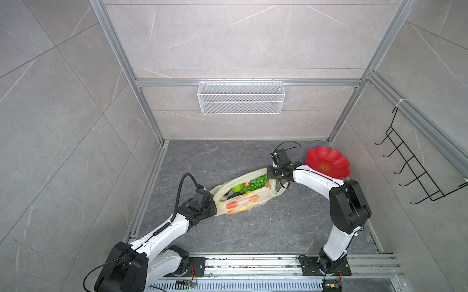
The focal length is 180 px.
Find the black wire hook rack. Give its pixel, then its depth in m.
(393, 134), 0.774 m
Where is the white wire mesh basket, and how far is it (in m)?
(219, 100), 0.901 m
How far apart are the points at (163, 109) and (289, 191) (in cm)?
88.6
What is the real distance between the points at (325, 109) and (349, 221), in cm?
79.1
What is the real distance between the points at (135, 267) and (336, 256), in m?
0.620
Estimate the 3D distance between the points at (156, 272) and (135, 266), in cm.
15.5
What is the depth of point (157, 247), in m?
0.477
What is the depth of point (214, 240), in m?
0.822
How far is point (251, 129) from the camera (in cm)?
120.0
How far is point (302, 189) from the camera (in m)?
0.995
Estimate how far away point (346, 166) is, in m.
1.051
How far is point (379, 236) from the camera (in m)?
0.868
